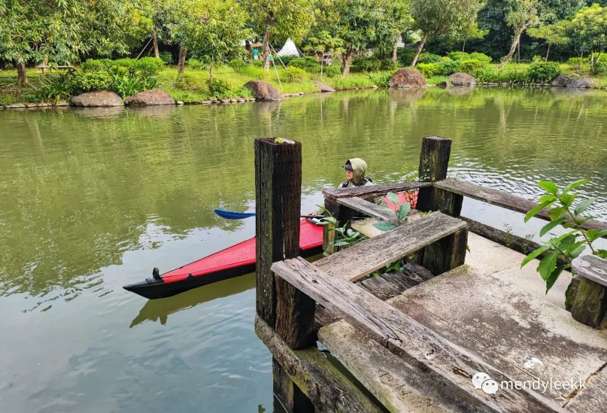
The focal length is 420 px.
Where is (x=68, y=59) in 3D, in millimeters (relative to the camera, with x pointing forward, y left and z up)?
(16609, 9352, 5855)

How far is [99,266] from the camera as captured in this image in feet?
17.1

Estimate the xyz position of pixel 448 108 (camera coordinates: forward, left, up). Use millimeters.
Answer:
(19406, -6749, 4569)

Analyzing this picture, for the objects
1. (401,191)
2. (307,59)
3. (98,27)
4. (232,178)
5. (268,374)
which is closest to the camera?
(268,374)

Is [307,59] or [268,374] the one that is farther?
[307,59]

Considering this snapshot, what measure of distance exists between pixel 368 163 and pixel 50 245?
273 inches

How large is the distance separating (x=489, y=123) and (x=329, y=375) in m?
15.2

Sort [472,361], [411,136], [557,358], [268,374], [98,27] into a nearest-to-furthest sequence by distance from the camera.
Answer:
[472,361], [557,358], [268,374], [411,136], [98,27]

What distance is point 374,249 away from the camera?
107 inches

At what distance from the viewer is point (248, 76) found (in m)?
24.6

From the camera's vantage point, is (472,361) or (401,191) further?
(401,191)

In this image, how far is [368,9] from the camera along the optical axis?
27703 millimetres

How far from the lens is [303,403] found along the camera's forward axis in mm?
2850

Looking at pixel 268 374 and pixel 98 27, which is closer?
pixel 268 374

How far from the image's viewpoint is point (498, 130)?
1416 centimetres

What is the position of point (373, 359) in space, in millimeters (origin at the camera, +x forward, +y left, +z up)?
(2279, -382, -834)

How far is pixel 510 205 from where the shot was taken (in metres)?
3.56

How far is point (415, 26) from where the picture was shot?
107 ft

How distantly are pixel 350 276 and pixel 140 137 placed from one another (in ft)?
38.3

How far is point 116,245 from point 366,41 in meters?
26.5

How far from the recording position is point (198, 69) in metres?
24.8

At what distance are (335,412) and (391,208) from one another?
8.58 feet

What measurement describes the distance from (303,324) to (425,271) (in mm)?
1267
